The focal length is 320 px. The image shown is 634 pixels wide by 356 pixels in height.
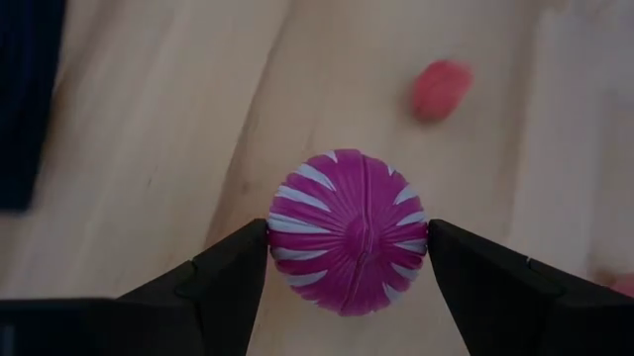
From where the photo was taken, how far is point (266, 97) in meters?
0.150

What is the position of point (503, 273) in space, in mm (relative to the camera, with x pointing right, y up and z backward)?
(40, -20, -70)

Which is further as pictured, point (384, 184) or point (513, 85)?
point (513, 85)

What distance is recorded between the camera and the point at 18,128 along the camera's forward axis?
125mm

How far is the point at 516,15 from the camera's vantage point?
18.8 centimetres

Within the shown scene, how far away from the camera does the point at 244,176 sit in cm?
14.1

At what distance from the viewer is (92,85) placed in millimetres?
137

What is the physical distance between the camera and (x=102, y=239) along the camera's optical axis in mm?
127

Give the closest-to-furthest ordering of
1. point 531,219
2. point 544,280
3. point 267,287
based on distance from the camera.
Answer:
point 544,280 < point 267,287 < point 531,219

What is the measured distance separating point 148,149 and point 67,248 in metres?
0.049

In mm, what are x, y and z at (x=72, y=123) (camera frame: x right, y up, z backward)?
(-103, 24, -133)

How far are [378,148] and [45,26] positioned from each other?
0.511 feet

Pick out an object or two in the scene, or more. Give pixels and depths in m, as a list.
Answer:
- purple striped ball (347, 232): 0.095 m

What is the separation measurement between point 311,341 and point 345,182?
2.97 inches

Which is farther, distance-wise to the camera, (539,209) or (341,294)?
(539,209)

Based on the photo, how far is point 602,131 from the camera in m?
0.183

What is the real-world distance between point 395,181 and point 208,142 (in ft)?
0.276

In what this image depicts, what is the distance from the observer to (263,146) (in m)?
0.145
